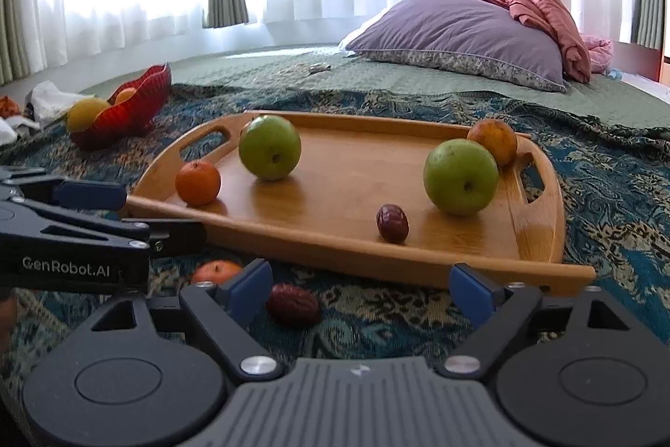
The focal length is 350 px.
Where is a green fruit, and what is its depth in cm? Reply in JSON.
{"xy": [460, 172], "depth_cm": 23.3}
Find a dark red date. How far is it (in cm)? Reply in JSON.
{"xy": [291, 306], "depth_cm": 17.2}
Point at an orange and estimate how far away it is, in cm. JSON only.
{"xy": [198, 179], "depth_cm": 25.9}
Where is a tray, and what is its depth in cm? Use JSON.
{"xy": [315, 217], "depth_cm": 26.2}
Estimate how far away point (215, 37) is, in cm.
173.5
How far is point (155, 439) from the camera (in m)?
0.03
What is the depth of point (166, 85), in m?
0.48
